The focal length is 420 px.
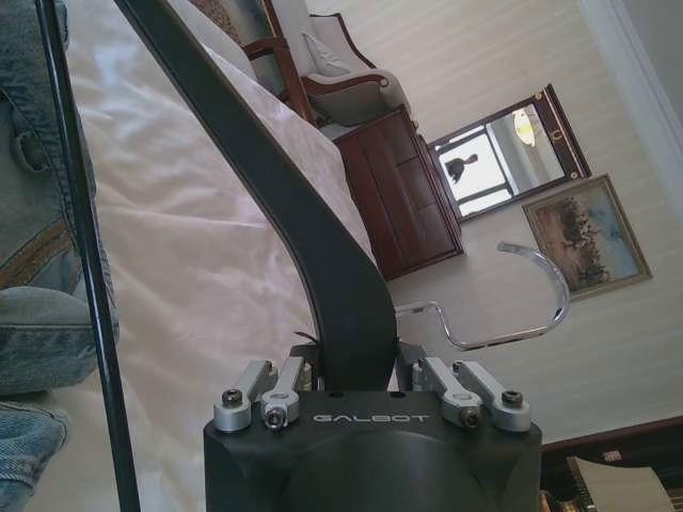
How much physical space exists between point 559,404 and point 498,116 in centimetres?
224.9

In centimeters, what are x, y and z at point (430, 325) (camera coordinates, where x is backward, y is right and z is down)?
(-340.7, 76.7, 55.1)

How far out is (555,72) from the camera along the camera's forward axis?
3.099 meters

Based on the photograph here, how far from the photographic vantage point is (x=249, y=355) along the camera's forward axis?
2.060 ft

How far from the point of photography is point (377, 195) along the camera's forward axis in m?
3.058

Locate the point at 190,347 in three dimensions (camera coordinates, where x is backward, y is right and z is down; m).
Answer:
(-0.534, -0.188, 0.114)

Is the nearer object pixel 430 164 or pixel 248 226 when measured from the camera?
pixel 248 226

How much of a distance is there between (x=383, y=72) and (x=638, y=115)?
184.1 centimetres

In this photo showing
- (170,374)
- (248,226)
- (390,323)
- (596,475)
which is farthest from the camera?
(596,475)

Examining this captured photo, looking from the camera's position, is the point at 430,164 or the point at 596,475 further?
the point at 430,164

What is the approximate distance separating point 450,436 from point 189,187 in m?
0.620

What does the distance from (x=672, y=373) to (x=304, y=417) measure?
3.720m

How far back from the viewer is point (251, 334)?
0.659m

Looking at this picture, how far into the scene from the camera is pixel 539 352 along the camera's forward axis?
317.2 cm

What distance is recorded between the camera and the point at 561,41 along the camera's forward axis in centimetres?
308.3

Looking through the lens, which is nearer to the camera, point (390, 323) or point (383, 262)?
point (390, 323)

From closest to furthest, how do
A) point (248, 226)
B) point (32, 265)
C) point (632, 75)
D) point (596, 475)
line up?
point (32, 265)
point (248, 226)
point (596, 475)
point (632, 75)

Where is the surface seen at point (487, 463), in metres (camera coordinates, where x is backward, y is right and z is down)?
(-0.104, 0.038, 0.052)

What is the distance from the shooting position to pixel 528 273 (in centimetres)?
319.1

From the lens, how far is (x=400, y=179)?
3.008 m

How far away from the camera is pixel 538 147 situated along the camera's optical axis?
3114 mm

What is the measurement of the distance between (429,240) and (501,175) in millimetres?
847

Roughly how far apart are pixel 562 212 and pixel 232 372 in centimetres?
315.1
